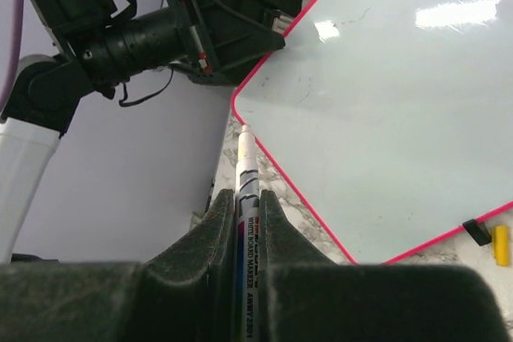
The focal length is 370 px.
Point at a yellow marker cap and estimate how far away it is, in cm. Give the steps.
Position in the image: (500, 231)
Edges: (500, 225), (500, 265)
Size in pixels = 265 - 225 = 40 px
Physical size: about 4.1 cm
Distance = focal length * physical size / size in pixels = 370 * 4.1 / 40 = 37.9 cm
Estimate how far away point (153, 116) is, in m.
0.772
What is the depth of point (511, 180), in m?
0.355
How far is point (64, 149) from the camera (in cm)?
68.0
